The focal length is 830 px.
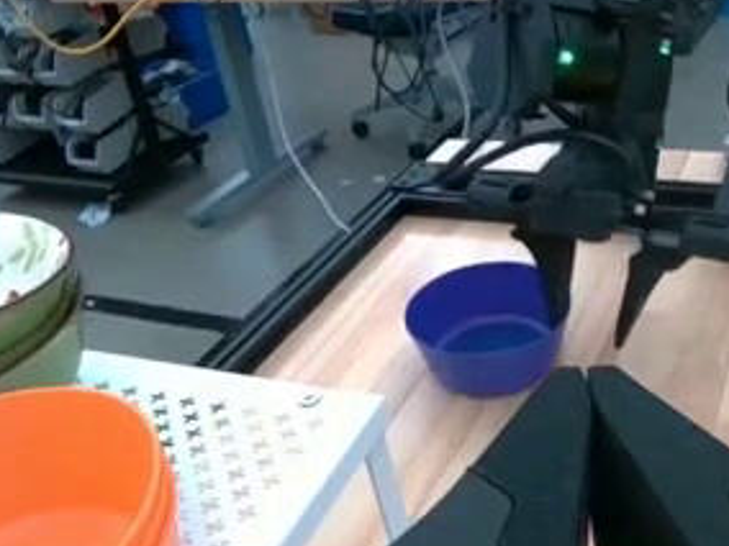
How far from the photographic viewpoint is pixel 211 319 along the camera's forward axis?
2.519 m

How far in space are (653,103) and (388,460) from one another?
276 millimetres

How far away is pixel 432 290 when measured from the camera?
631 mm

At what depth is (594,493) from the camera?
8.5cm

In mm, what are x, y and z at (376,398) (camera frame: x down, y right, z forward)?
(52, 6, 352)

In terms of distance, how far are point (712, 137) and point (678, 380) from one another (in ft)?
8.690

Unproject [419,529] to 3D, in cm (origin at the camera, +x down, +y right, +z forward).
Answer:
(2.0, 0.4, 6.5)

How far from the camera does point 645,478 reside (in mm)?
71

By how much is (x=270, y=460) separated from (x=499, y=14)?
10.89 inches

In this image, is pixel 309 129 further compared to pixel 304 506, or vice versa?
pixel 309 129

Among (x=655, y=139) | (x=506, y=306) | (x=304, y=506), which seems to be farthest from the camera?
(x=506, y=306)

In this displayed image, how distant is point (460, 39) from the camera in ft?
11.020

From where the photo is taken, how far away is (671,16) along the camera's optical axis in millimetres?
457

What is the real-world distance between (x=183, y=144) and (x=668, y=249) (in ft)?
10.837

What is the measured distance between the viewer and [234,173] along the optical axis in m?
3.477

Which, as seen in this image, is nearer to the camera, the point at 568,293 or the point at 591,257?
the point at 568,293

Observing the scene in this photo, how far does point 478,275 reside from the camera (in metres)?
0.645

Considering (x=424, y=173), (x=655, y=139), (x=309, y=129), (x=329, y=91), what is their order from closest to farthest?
1. (x=655, y=139)
2. (x=424, y=173)
3. (x=309, y=129)
4. (x=329, y=91)

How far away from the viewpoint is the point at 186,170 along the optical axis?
3609 mm

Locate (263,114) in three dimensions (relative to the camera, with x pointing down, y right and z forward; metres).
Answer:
(-0.610, -0.370, 3.298)

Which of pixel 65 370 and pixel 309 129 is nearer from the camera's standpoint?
pixel 65 370

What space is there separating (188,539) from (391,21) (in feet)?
9.420

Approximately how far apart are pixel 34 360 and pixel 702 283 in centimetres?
50.3
